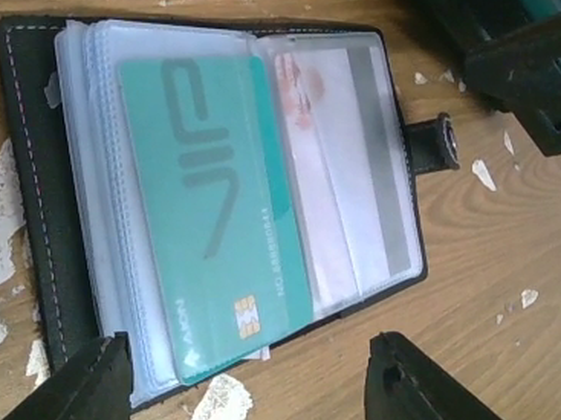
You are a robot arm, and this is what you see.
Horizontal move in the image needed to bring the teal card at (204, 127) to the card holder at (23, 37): left.
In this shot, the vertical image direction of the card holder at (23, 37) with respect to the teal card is up.
